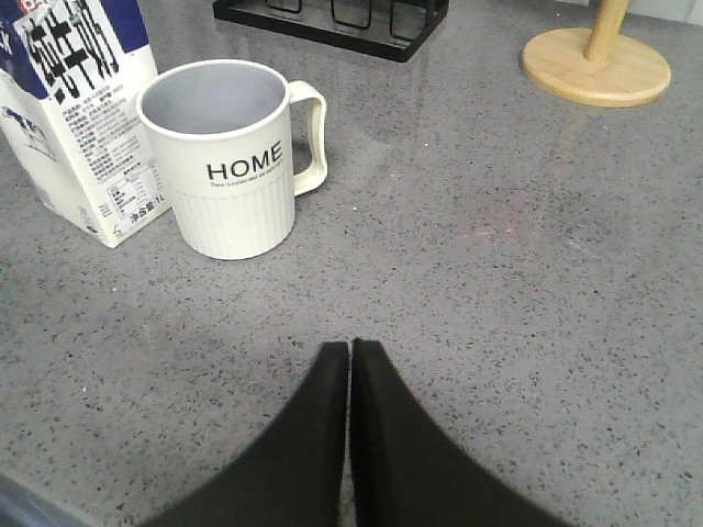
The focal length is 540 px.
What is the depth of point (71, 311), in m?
0.314
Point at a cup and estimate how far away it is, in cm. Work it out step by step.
Pixel: (215, 115)
Edge pixels: (214, 61), (279, 241)
Span in pixels = √((279 − 214)² + (241 − 61)²) = 191 px
Real span ≈ 11.7 cm
Depth = focal length × real span ÷ span in pixels = 540 × 11.7 ÷ 191 = 33.1 cm
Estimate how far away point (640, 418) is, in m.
0.275
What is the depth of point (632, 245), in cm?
36.2
